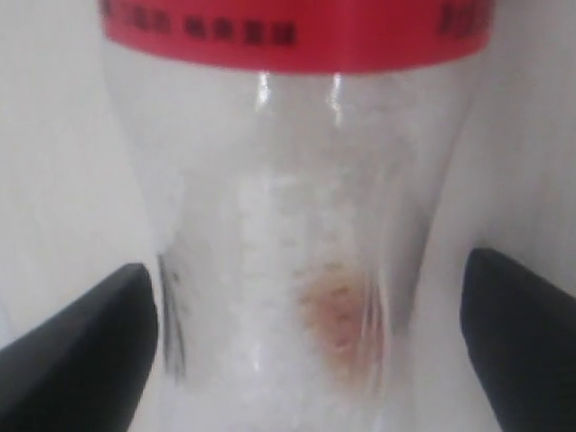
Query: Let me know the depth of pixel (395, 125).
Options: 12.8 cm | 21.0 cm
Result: 12.8 cm
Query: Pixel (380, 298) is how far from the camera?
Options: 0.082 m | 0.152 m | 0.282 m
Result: 0.152 m
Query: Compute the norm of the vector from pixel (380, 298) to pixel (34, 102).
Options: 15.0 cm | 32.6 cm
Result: 15.0 cm
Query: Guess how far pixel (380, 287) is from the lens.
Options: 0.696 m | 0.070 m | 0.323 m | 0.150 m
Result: 0.150 m
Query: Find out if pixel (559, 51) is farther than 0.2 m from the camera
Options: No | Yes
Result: No
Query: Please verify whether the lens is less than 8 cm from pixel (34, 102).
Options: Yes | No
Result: No
